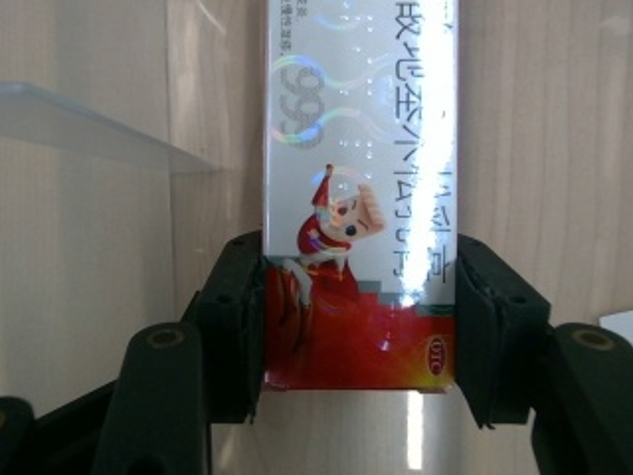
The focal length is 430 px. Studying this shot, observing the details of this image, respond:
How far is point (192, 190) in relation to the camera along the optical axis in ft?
0.434

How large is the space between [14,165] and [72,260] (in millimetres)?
34

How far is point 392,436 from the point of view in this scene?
13.9 centimetres

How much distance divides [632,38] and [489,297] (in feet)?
0.352

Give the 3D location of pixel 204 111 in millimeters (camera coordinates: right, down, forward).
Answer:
(-34, -38, 130)

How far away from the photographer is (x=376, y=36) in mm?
90

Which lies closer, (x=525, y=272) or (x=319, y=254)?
(x=319, y=254)

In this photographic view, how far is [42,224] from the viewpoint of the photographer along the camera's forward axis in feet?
0.436

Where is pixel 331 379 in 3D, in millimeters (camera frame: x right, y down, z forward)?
(3, 30, 91)

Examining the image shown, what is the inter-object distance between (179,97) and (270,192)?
6.0 cm

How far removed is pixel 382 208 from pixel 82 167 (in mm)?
97

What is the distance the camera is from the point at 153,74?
129 millimetres

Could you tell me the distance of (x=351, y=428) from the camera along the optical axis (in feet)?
0.456

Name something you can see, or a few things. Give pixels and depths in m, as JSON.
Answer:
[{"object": "red-and-white box", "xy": [361, 198], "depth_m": 0.091}]

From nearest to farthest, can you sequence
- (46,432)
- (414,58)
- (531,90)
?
(46,432), (414,58), (531,90)

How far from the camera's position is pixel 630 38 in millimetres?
129

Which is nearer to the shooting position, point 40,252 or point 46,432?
point 46,432

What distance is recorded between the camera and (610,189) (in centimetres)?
13.3
